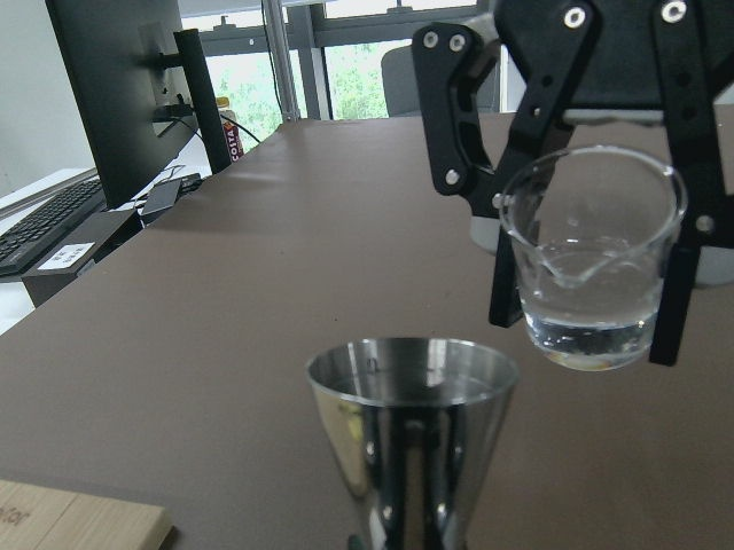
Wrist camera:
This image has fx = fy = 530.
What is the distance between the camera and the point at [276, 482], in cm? It's 35.0 cm away.
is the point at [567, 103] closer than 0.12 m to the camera No.
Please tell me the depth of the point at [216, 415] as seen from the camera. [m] It's 0.411 m away.
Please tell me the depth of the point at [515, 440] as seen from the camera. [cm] Looks like 36.1 cm.
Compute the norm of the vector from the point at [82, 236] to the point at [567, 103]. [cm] I get 86.2 cm.
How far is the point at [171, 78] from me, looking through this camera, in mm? Its depth is about 974 mm.
